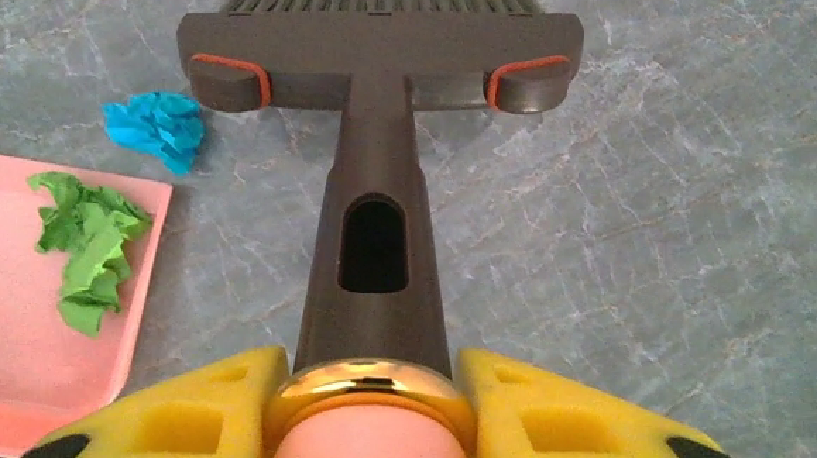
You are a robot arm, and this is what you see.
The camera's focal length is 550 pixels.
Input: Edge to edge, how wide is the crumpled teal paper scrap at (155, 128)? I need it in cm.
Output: 3.3cm
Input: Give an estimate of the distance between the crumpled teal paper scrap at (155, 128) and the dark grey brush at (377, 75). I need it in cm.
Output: 13.7cm
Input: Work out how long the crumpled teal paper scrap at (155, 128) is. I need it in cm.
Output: 4.6cm
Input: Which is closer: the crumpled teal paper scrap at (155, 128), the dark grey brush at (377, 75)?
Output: the dark grey brush
